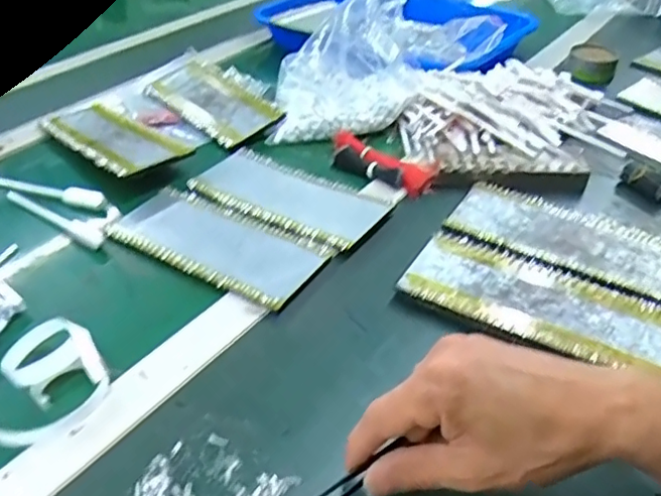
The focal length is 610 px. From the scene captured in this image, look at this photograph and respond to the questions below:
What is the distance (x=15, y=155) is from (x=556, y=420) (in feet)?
1.998

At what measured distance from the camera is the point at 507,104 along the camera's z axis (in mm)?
673

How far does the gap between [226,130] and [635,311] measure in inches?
17.74

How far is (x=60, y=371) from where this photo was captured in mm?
424

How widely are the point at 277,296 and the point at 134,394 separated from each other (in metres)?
0.128

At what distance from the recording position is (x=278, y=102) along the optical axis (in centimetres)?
73.0

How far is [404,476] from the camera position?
32.8cm

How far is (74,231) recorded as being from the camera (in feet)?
1.804

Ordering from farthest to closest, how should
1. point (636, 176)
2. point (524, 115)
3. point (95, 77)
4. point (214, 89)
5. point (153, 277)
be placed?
point (95, 77), point (214, 89), point (524, 115), point (636, 176), point (153, 277)

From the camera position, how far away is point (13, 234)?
0.558 m

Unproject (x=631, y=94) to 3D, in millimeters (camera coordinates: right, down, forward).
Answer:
(377, -192, 760)

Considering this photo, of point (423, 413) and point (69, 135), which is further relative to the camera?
point (69, 135)

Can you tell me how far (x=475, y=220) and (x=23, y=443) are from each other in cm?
40.3

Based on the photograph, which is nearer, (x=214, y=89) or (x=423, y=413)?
(x=423, y=413)

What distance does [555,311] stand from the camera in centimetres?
45.9

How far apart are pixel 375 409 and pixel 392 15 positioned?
0.556 metres

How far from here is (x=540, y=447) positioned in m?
0.296

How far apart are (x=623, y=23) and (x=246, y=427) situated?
86.9 centimetres

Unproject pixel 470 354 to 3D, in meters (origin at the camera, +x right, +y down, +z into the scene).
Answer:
(0.073, 0.056, 0.318)

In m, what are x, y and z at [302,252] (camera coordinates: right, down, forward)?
(-0.024, 0.004, 0.527)

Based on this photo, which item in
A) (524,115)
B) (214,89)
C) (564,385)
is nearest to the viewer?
(564,385)

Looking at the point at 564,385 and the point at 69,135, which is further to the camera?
the point at 69,135

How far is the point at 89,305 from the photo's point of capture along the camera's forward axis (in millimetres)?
490
